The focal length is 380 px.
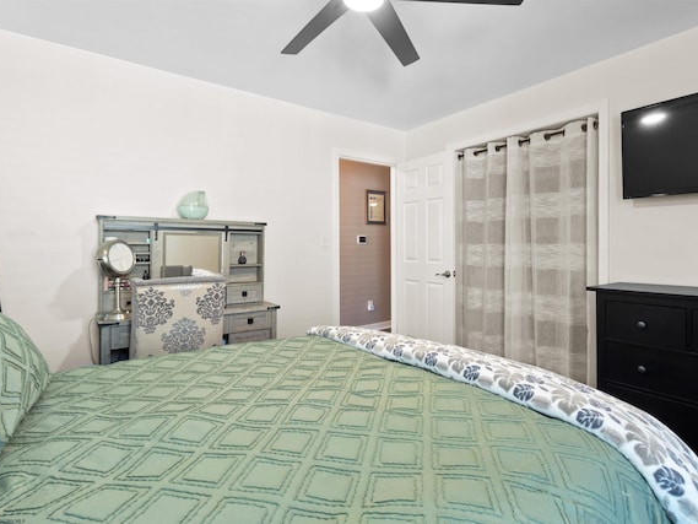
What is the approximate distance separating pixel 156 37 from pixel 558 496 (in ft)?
9.99

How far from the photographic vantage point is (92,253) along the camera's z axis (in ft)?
8.81

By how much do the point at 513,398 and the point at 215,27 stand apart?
2559 millimetres

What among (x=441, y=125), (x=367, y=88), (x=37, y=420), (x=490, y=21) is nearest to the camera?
(x=37, y=420)

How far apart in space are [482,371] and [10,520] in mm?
1192

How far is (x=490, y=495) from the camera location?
27.6 inches

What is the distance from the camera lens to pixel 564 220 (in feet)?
9.35

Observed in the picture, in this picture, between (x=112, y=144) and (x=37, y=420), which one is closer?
(x=37, y=420)

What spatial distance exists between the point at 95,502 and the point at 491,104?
145 inches

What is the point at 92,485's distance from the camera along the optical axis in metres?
0.76

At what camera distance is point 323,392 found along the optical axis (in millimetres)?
1227

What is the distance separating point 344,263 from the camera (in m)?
5.06

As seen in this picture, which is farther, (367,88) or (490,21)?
(367,88)

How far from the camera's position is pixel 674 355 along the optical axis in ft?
6.08

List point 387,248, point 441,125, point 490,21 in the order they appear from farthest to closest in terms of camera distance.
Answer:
point 387,248 > point 441,125 > point 490,21

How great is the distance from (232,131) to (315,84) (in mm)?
803

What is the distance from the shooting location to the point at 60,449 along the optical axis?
888 millimetres

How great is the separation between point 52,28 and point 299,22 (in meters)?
1.53

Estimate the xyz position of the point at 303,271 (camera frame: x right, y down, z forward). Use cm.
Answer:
(-42, 9, 361)

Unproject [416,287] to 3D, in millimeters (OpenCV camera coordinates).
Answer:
(724, 274, 4024)

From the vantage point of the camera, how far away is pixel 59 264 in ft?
8.50

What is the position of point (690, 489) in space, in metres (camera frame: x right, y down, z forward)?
(0.78, 0.52, 0.84)

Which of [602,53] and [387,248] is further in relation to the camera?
[387,248]
